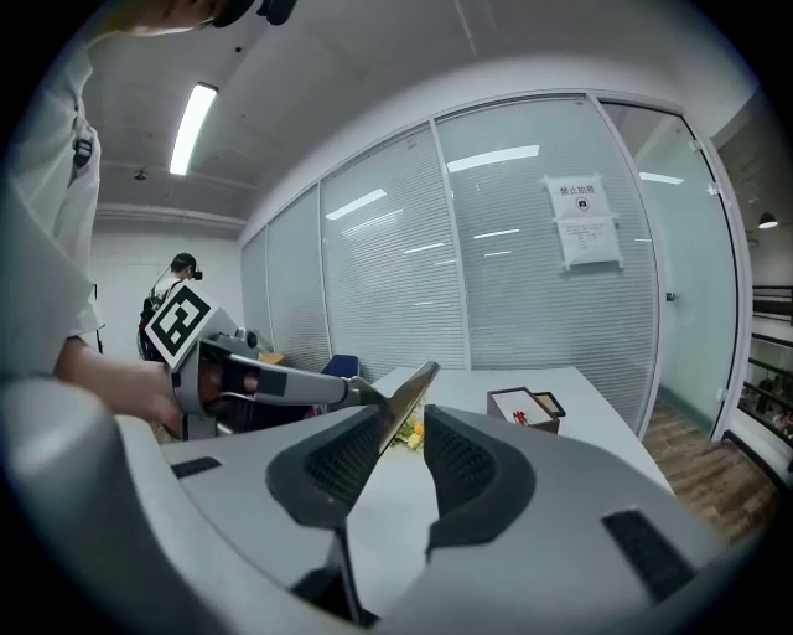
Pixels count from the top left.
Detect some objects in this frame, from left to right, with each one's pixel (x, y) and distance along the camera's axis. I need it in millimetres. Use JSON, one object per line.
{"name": "brown box", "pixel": [267, 357], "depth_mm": 1800}
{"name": "blue chair", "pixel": [340, 365], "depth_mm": 1386}
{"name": "yellow flower bouquet", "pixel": [411, 432], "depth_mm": 458}
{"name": "brown box", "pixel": [550, 423], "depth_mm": 315}

